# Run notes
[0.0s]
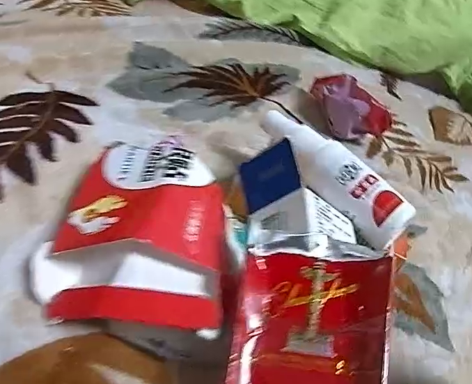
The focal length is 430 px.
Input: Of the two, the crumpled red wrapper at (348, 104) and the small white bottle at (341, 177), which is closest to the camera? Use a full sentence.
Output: Measured from the camera, the closer of the crumpled red wrapper at (348, 104) and the small white bottle at (341, 177) is the small white bottle.
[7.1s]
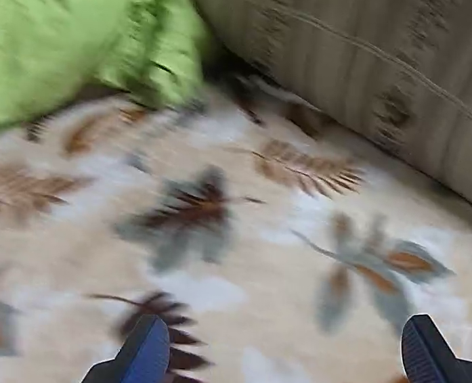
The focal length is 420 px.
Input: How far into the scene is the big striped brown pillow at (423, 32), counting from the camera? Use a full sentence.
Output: From the lens, the big striped brown pillow at (423, 32) is about 448mm away.
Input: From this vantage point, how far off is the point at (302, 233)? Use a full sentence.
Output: The estimated depth of the point at (302, 233) from the camera is 394mm.
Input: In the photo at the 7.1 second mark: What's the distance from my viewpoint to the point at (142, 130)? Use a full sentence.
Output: The z-distance from the camera to the point at (142, 130) is 573mm.
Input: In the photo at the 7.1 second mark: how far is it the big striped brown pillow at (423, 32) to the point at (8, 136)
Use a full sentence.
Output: The direct distance between the big striped brown pillow at (423, 32) and the point at (8, 136) works out to 579mm.
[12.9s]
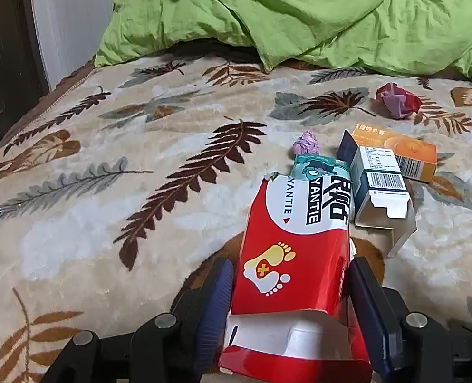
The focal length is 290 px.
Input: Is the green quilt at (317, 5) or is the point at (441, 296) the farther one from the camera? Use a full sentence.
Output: Seen from the camera, of the green quilt at (317, 5) and the point at (441, 296) the further one is the green quilt at (317, 5).
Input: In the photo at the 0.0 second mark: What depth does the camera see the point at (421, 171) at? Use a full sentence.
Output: The estimated depth of the point at (421, 171) from the camera is 361mm.
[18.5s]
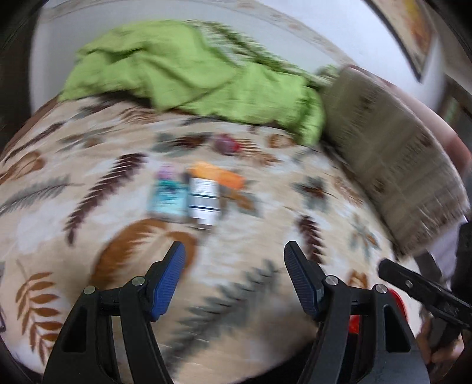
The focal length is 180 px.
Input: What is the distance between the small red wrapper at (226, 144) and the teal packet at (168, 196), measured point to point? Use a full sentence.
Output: Measured in 3D, the distance from the small red wrapper at (226, 144) to the teal packet at (168, 196) is 213mm.
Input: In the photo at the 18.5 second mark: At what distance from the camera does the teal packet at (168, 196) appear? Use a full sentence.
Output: The distance between the lens and the teal packet at (168, 196) is 268mm.
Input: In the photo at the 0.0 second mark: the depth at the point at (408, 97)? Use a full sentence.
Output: The estimated depth of the point at (408, 97) from the camera is 522mm.
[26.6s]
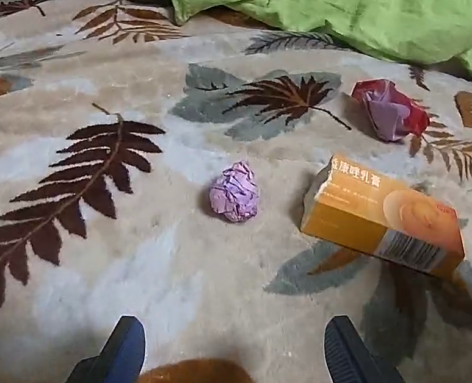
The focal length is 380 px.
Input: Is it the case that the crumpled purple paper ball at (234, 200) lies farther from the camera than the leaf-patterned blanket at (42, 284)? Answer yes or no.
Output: Yes
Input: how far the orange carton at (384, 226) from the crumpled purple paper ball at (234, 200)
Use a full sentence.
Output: The real-world distance between the orange carton at (384, 226) and the crumpled purple paper ball at (234, 200) is approximately 87mm.
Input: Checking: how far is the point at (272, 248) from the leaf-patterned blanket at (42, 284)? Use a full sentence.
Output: A string stretched from the point at (272, 248) to the leaf-patterned blanket at (42, 284) would measure 121mm.
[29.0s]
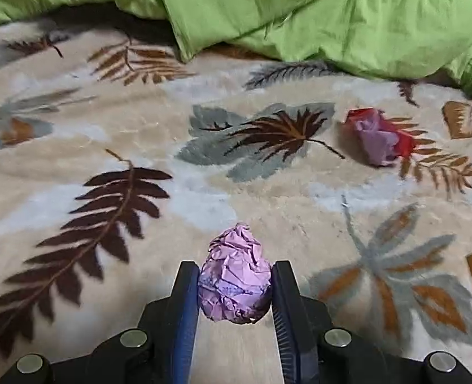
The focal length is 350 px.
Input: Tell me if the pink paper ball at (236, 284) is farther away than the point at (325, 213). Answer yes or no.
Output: No
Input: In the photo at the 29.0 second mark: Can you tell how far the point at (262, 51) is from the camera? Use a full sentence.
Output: The point at (262, 51) has a depth from the camera of 459mm.
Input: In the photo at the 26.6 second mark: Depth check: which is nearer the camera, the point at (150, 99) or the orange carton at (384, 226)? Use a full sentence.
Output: Between the orange carton at (384, 226) and the point at (150, 99), the nearer to the camera turns out to be the orange carton at (384, 226).
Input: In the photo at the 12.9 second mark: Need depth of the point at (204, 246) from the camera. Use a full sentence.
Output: The distance between the lens and the point at (204, 246) is 219mm.
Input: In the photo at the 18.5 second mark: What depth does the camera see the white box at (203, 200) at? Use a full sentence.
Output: Along the camera's viewing axis, the white box at (203, 200) is 270mm out.
